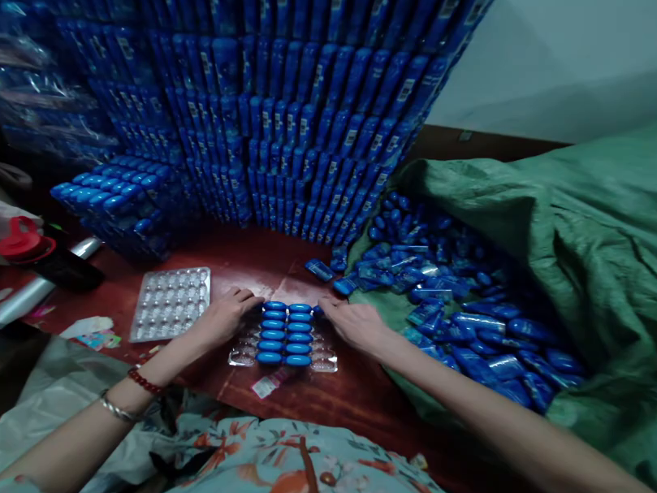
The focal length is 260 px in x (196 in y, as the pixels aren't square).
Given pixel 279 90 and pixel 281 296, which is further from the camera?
pixel 281 296

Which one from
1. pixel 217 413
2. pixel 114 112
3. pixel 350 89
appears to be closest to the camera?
pixel 350 89

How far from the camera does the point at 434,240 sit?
0.590 m

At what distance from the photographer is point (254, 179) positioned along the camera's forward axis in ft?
1.535

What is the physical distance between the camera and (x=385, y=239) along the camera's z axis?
594mm

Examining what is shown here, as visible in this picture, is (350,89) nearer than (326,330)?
Yes

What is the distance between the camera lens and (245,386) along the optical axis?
375 mm

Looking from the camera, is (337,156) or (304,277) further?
(304,277)

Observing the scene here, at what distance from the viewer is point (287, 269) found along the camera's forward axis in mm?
537

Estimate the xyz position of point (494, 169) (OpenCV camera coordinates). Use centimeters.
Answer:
(27.1, -17.0, 47.9)

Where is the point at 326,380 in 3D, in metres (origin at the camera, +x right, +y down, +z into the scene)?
(-0.006, 0.276, 0.401)

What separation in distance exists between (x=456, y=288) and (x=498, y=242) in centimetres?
13.0

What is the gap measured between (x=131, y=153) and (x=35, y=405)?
0.687m

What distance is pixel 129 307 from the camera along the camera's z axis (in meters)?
0.424

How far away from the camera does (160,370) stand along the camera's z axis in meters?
0.279

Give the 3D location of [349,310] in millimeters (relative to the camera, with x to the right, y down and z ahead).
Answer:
(27, 121, 375)

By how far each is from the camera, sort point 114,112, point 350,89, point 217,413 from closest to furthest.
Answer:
point 350,89, point 114,112, point 217,413

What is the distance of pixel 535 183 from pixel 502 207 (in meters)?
0.058

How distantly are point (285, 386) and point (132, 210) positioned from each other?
0.439 metres

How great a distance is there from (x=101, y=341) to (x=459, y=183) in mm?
719

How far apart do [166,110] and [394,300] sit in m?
0.584

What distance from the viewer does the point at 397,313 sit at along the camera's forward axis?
0.506 meters

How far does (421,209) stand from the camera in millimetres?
580
